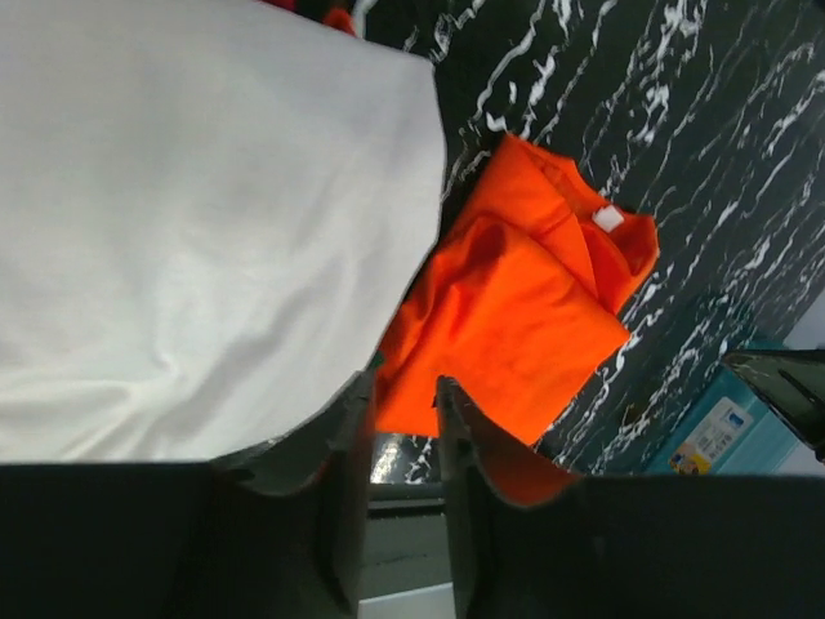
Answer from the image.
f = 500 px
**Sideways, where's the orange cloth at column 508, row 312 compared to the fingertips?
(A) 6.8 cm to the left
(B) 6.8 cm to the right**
(B) 6.8 cm to the right

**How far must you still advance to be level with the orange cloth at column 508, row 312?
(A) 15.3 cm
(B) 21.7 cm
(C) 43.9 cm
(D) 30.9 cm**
(A) 15.3 cm

